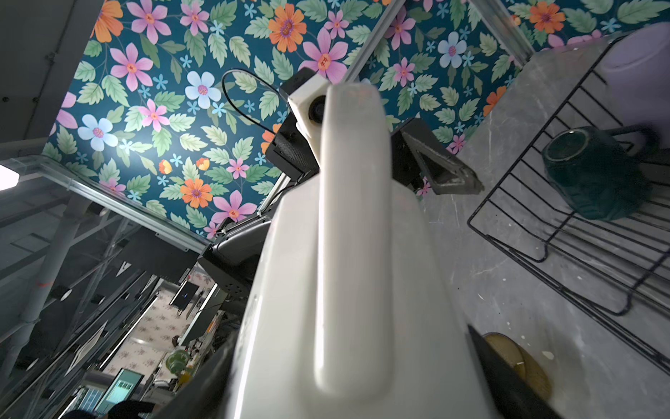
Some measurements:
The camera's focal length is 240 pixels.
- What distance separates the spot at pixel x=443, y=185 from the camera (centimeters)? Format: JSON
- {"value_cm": 18.0}
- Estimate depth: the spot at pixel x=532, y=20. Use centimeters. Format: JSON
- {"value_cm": 57.0}
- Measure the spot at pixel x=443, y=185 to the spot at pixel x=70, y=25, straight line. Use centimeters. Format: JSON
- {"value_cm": 88.9}
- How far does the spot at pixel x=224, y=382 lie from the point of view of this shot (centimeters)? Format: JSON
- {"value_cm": 7.7}
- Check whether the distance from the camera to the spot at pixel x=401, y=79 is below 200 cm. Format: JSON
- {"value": true}
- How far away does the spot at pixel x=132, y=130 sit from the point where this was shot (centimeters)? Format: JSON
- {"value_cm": 69.7}
